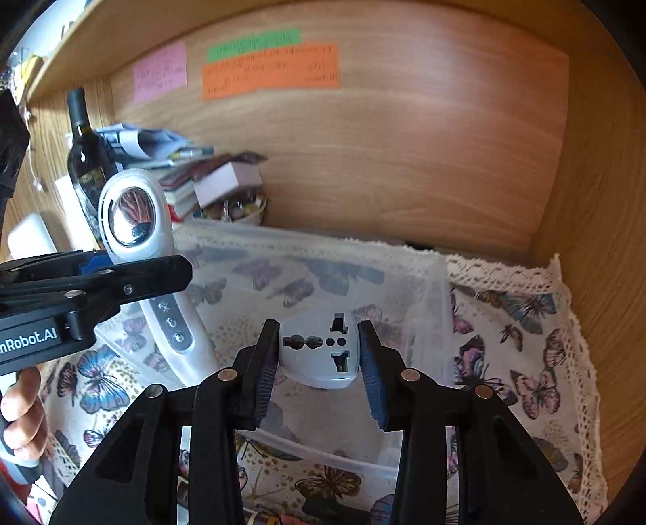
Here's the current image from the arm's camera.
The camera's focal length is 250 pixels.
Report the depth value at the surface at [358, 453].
around 0.134 m

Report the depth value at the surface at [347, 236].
around 0.365 m

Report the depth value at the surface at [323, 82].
around 0.244 m

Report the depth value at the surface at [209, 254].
around 0.305 m

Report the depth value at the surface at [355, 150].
around 0.292 m

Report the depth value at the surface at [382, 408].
around 0.067 m

